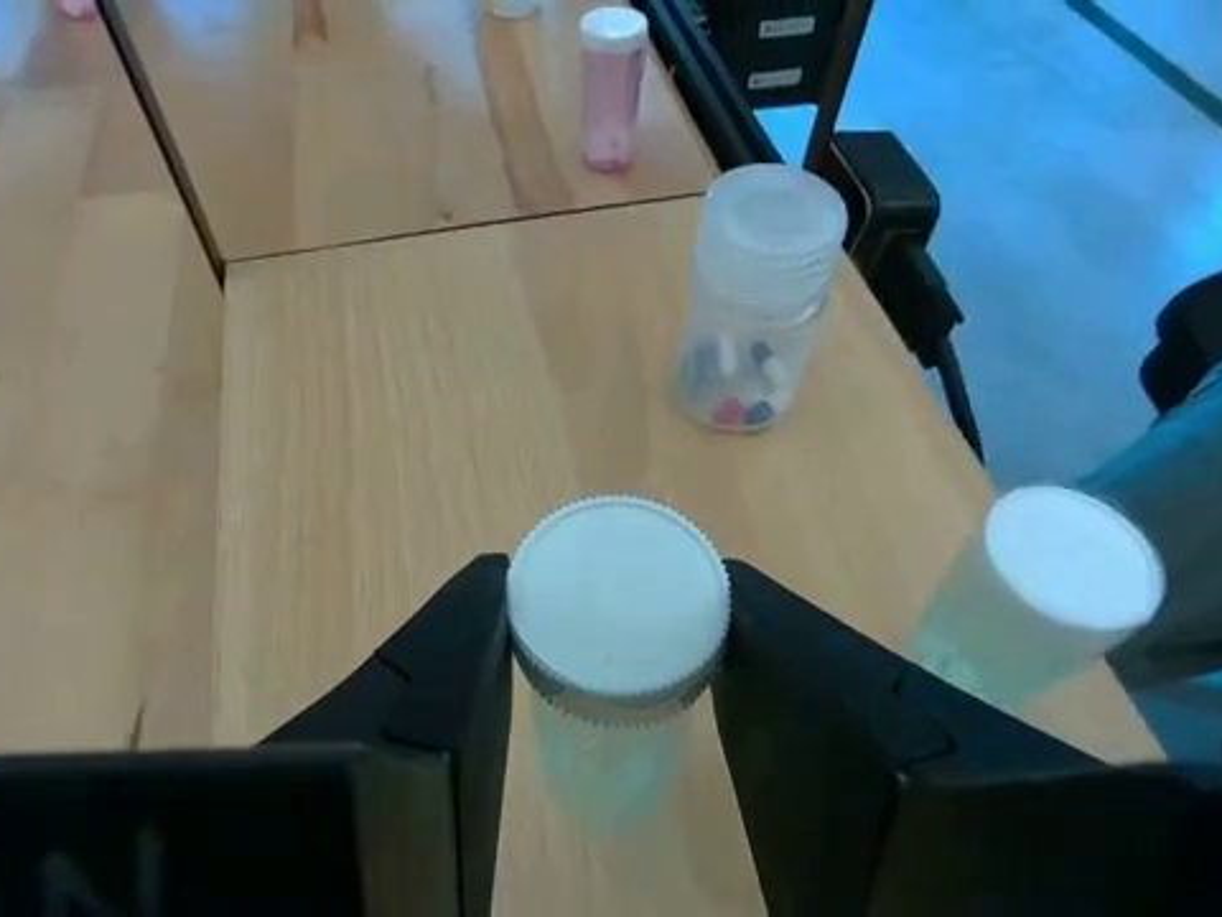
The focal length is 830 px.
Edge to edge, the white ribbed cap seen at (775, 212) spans 31 millimetres.
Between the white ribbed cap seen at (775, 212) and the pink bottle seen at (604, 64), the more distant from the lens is the pink bottle.
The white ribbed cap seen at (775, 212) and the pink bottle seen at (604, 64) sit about 184 millimetres from each other.
